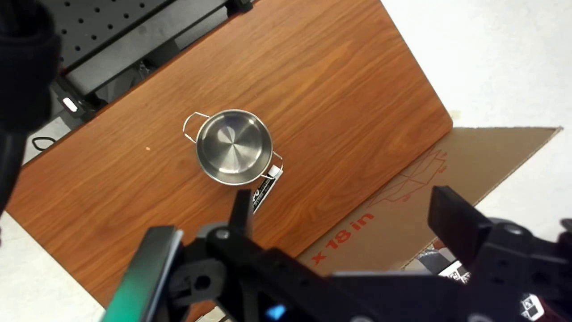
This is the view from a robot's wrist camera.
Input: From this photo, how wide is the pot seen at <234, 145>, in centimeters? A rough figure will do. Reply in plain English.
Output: Around 10 cm across.
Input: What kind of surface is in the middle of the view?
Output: It is a brown wood-grain board or tabletop.
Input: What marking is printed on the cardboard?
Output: Red lettering that includes "x 18 in", with red lines
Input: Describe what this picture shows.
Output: A shiny two-handled metal pan sits on a wooden surface beside a small black and white item, with black gripper parts at the bottom and a piece of cardboard to the right.
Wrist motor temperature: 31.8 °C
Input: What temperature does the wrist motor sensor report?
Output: 31.8 °C
